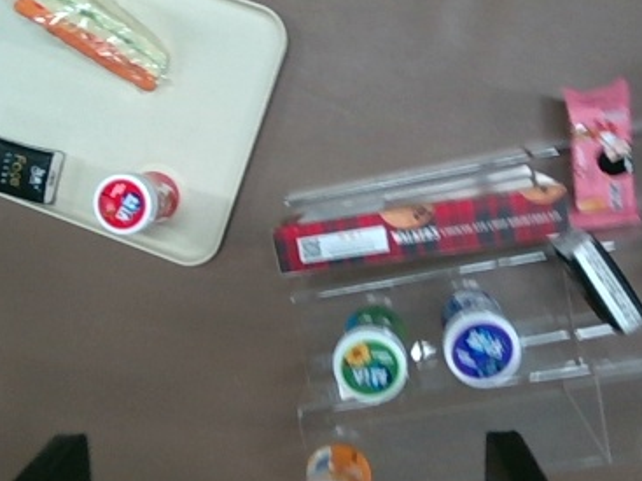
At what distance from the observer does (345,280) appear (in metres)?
0.650

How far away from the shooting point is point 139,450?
0.721 metres

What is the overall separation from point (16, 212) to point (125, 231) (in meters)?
0.174

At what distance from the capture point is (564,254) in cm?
51.0

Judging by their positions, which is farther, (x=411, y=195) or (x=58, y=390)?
(x=58, y=390)

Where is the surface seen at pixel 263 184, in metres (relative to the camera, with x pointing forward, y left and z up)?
(0.664, 0.056, 0.056)

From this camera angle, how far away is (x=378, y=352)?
19.64 inches

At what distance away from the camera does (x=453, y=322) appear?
0.493 meters

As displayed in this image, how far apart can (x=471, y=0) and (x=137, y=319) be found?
0.456m

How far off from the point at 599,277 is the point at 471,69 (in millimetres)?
236

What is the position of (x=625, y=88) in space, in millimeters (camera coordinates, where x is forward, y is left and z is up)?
(553, -256, 128)

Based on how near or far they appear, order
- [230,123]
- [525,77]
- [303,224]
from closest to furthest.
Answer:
[303,224], [525,77], [230,123]

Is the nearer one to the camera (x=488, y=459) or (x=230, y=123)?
(x=488, y=459)

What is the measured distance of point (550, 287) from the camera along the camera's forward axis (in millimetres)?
627

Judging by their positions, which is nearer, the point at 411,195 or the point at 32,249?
the point at 411,195

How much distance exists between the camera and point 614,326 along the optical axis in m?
0.504

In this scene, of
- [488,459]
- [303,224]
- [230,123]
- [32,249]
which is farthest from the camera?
[32,249]

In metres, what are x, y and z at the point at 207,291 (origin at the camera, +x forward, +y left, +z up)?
(0.687, 0.114, -0.050)

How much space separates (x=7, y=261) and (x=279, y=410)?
1.058 ft

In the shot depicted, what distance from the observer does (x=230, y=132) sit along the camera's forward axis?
660 mm

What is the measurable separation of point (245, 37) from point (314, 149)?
0.416 ft

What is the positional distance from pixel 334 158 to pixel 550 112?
0.207 m

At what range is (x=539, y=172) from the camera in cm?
62.0
